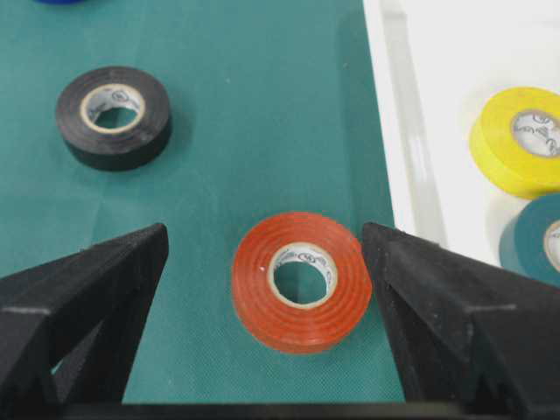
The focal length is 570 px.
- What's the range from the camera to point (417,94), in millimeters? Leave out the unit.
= 377
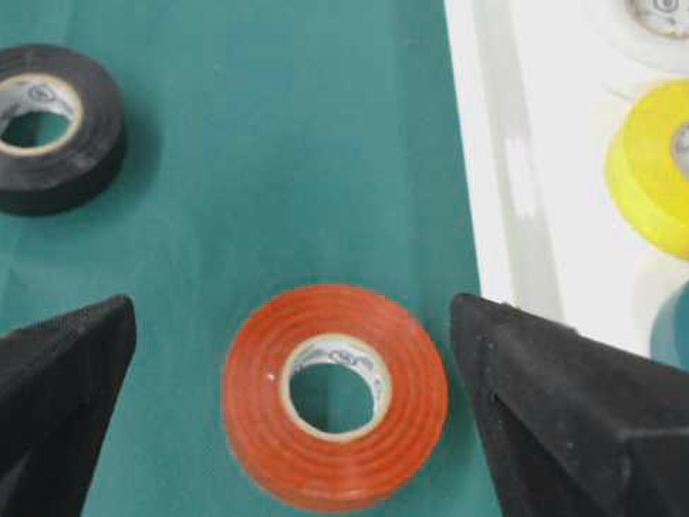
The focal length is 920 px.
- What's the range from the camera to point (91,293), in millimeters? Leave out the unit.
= 321
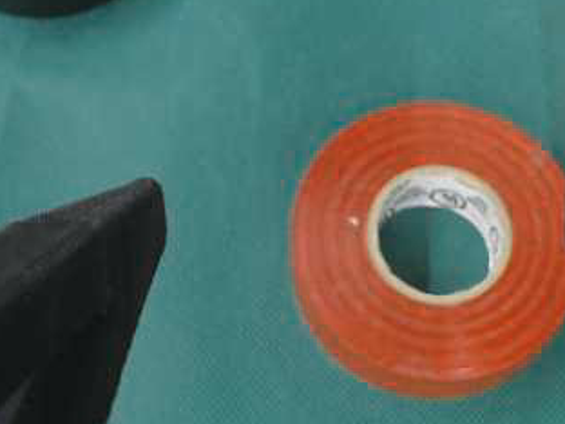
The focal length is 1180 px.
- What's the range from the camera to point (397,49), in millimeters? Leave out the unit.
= 328
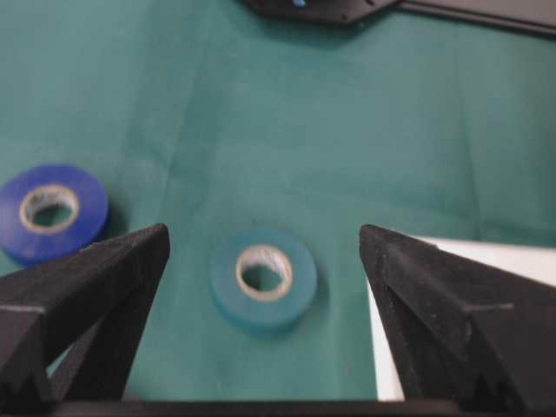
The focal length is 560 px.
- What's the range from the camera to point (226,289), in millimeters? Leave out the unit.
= 348
